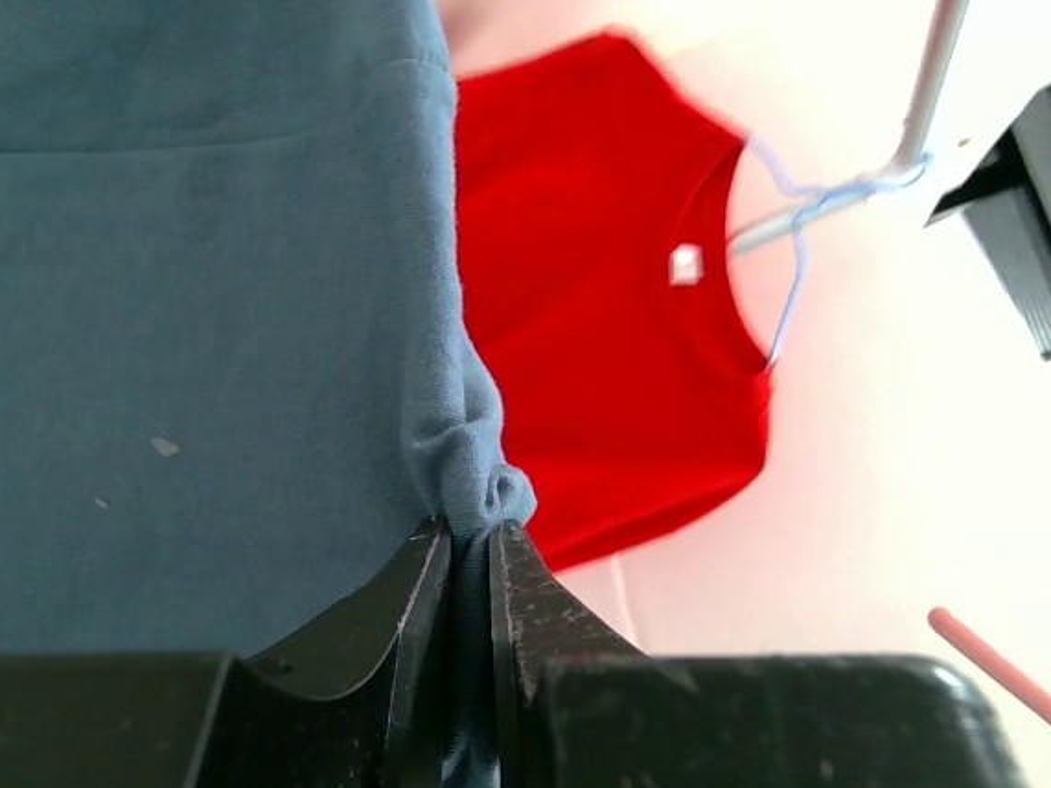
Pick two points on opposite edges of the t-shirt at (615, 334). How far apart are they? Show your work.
True size ≈ 42.6 cm
Edge pixels: (583, 41), (639, 541)
Size in the image = √((639 - 583)² + (541 - 41)²) = 503 px
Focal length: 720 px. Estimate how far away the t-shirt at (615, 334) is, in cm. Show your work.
Depth = focal length · true size / size in the image = 720 · 42.6 / 503 = 61.0 cm
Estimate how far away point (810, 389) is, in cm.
71.5
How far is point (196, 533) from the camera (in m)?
0.180
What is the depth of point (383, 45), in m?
0.178
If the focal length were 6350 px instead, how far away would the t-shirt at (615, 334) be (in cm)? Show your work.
Depth = focal length · true size / size in the image = 6350 · 42.6 / 503 = 537.8 cm
